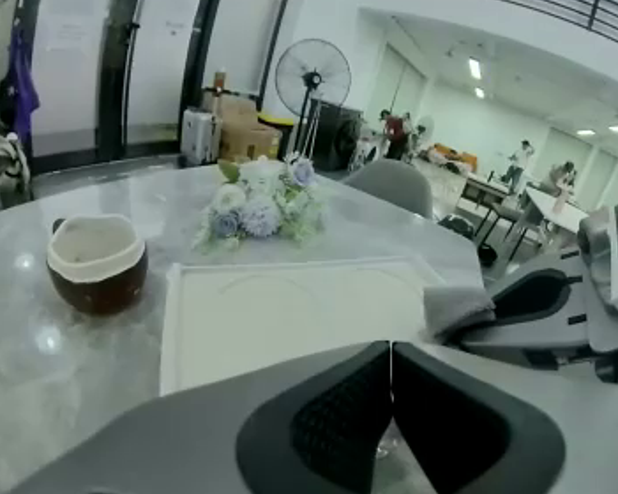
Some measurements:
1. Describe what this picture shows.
A gripper is held over a shiny pale table with a brown and cream pot, a flat white tray and a bunch of flowers, in a large room with a standing fan and people in the background.
2. Which object lies further away from the lens, the point at pixel <465, 307> or the flat white box at pixel <297, 314>?
the flat white box
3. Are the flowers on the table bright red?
No, they are white and pale purple.
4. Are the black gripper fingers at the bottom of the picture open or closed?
The black gripper fingers are closed, with their tips together.
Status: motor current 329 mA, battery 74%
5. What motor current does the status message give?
The motor current is 329 mA.
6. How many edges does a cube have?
Twelve edges
